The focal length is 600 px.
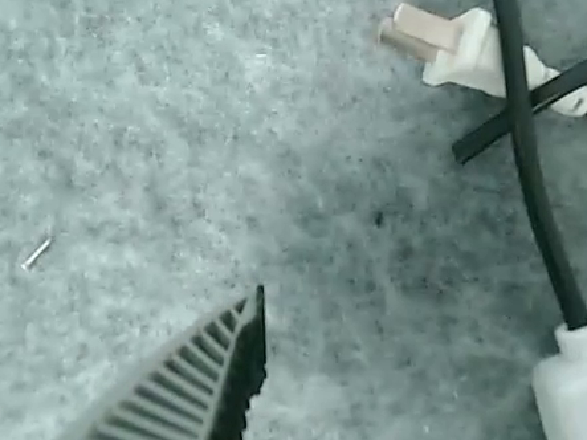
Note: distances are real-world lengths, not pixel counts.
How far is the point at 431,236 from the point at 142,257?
7.3cm

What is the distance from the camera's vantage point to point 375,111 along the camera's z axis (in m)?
0.15

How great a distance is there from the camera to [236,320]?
0.11 m

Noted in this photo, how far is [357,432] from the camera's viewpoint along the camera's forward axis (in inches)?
5.95

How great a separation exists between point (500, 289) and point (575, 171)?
3.5 cm

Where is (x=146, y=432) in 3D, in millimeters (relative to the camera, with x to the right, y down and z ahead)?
(-20, 29, 84)

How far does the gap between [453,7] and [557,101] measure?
3.5 cm

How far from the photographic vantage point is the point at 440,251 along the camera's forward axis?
0.15m

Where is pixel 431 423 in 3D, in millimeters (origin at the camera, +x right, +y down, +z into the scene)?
(35, 51, 150)

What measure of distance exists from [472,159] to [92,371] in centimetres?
10.9

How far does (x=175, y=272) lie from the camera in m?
0.15

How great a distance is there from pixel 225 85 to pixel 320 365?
74mm

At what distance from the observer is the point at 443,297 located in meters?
0.15

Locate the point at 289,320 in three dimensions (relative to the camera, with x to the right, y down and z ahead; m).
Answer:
(-0.001, 0.025, 0.151)

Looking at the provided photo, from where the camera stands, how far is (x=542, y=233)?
0.14 meters

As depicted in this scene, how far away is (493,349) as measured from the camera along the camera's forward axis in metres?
0.15

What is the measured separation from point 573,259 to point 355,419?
0.223 feet

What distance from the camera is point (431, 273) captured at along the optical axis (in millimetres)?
149
